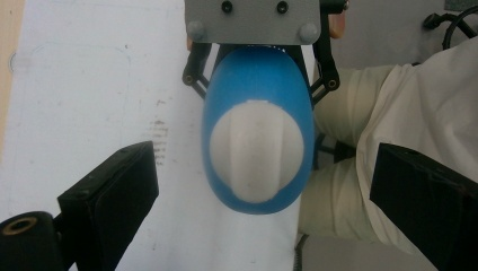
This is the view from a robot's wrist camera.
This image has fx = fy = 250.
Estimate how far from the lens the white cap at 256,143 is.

Approximately 87 millimeters

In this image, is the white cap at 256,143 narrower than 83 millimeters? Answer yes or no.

Yes

